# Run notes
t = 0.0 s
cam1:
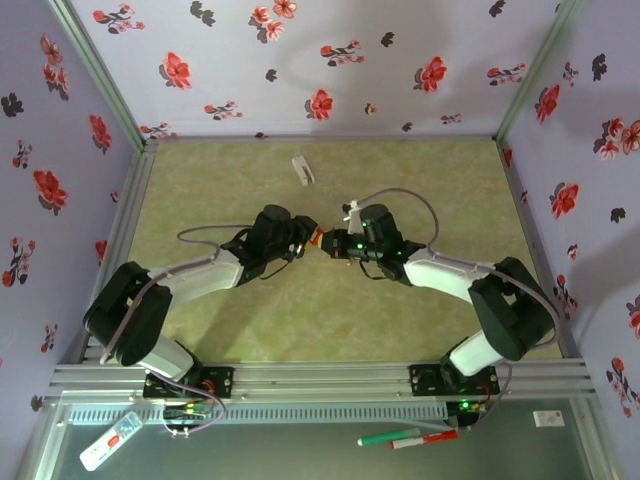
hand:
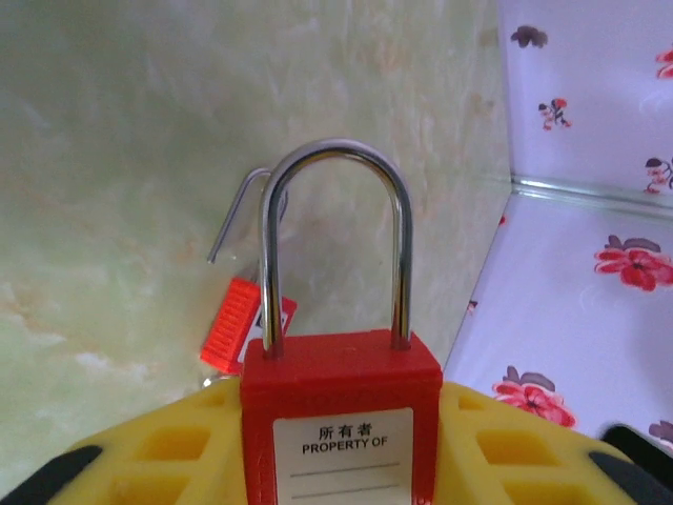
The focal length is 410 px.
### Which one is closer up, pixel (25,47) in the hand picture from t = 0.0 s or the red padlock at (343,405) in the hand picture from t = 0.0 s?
The red padlock at (343,405) in the hand picture from t = 0.0 s is nearer.

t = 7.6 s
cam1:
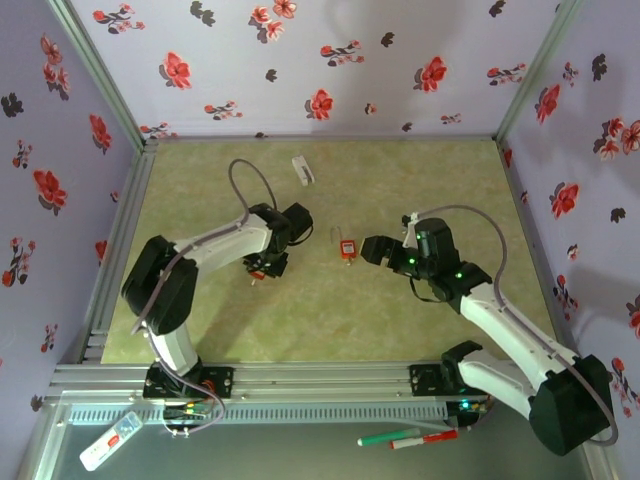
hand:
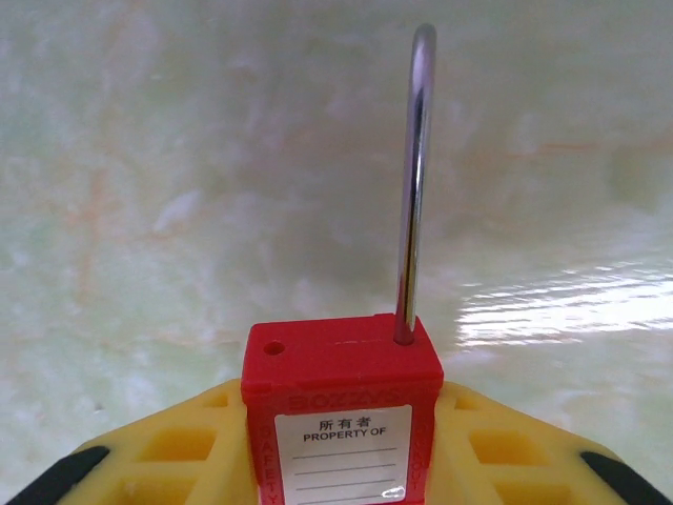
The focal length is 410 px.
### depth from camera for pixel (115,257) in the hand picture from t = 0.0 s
Estimated at 16.1 cm.

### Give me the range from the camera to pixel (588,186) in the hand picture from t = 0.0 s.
The depth is 70.1 cm.

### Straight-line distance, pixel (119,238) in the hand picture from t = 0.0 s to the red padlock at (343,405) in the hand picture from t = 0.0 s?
Roughly 12.4 cm.

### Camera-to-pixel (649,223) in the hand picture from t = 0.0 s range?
It's about 66.6 cm away.

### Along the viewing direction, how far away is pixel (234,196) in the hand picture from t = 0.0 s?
Looks like 20.3 cm.

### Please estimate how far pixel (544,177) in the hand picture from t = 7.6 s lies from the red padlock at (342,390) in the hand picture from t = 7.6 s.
Just about 8.6 cm.

